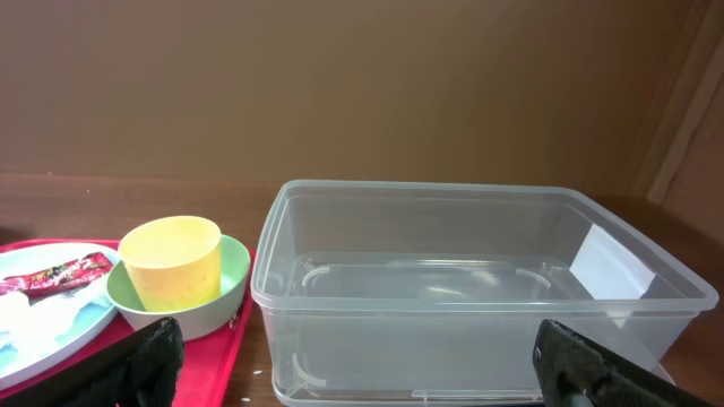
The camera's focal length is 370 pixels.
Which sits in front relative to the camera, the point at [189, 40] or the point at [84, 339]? the point at [84, 339]
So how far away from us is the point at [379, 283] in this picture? 15.5 inches
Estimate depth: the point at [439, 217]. 15.8 inches
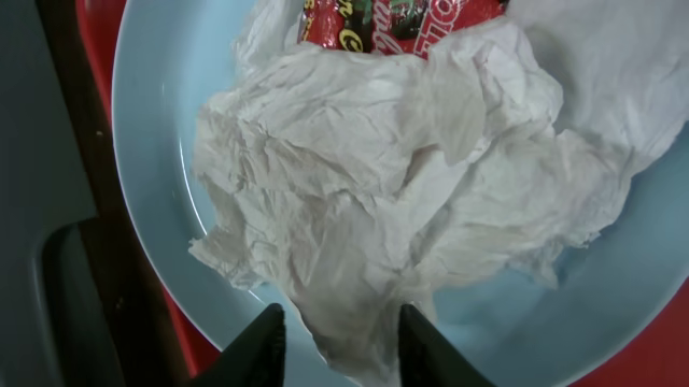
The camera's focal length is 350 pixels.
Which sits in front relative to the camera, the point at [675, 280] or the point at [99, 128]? the point at [675, 280]
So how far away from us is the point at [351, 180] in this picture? 3.5 inches
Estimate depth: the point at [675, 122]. 2.9 inches
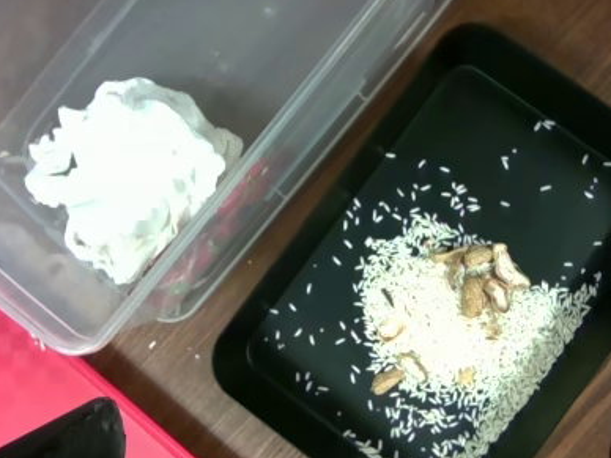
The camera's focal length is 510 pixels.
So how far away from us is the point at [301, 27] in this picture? 13.8 inches
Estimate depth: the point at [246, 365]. 13.3 inches
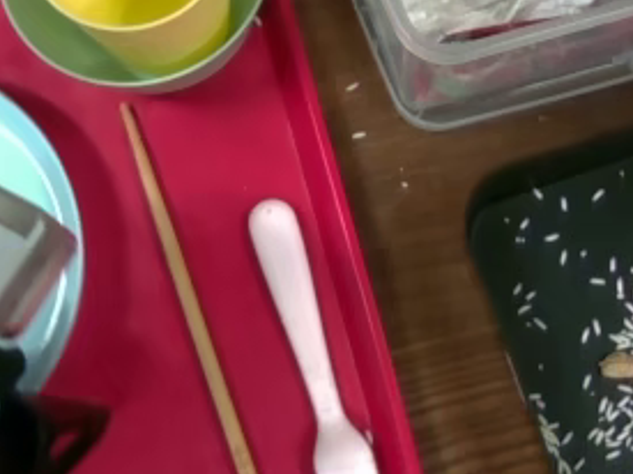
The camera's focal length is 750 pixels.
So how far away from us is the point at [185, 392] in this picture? 13.3 inches
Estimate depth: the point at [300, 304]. 13.1 inches
